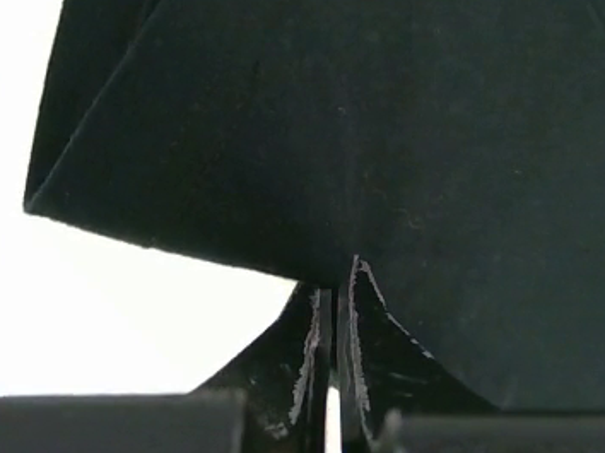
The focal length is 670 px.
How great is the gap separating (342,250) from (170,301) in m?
0.05

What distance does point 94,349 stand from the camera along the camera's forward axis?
179 mm

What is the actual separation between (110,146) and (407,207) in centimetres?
7.9

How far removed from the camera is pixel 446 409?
0.249 feet

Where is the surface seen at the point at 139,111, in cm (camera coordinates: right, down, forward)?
(-3.6, -2.5, 14.9)

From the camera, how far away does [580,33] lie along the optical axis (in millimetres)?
185

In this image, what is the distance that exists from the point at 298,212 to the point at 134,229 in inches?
1.55

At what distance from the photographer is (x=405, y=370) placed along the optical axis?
0.09 meters

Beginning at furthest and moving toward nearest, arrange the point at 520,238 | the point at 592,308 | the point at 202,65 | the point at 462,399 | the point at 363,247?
the point at 592,308
the point at 520,238
the point at 363,247
the point at 202,65
the point at 462,399

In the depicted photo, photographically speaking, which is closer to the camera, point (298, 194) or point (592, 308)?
point (298, 194)

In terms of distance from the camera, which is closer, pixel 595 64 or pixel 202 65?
pixel 202 65

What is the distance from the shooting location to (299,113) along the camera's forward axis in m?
0.16

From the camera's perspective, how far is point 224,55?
150 mm

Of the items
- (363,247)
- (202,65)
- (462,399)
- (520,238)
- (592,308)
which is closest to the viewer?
(462,399)

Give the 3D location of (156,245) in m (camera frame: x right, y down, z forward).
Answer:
(-0.035, 0.004, 0.163)

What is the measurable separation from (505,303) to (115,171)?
12.6cm

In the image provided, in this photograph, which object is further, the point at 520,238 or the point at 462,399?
the point at 520,238

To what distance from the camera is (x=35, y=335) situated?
171 mm

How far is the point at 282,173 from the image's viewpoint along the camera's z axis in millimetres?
163

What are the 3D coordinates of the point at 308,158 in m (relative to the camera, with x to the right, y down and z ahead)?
(0.002, -0.017, 0.164)

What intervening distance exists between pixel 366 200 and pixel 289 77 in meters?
0.04

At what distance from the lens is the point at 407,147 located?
0.18m

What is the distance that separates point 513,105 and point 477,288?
2.22 inches
